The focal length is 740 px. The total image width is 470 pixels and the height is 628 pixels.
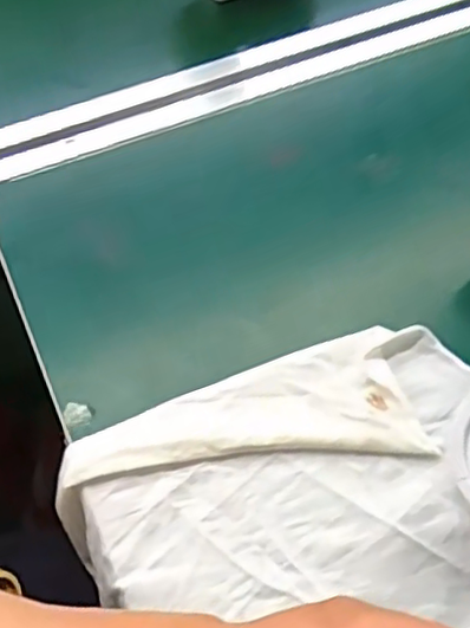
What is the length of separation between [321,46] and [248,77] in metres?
0.053

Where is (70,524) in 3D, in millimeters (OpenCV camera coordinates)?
(-77, 99, 339)

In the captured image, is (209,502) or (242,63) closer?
(209,502)

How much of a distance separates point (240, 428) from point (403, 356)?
0.091 meters

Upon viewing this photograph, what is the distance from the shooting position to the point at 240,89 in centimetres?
45.6

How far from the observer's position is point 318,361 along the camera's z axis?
362 mm

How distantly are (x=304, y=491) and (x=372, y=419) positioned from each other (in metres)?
0.047

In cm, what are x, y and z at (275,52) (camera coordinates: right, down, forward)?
(2.5, -16.4, 46.9)

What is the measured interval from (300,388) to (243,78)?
0.689 ft

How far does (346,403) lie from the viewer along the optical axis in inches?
13.78

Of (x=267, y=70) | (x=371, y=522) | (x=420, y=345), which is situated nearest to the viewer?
(x=371, y=522)

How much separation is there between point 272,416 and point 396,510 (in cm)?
6.8

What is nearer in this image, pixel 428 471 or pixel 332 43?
pixel 428 471

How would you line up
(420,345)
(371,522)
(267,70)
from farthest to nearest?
(267,70) > (420,345) > (371,522)

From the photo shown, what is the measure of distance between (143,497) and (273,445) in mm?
63

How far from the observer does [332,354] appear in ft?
1.195

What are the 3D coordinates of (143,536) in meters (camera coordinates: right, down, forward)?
(-0.040, 0.097, 0.318)

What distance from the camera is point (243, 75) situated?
0.457 m

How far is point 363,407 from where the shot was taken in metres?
0.349

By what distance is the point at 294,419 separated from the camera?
0.342m

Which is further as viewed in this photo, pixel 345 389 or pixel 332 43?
pixel 332 43

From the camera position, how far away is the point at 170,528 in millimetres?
321

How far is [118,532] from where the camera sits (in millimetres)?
318
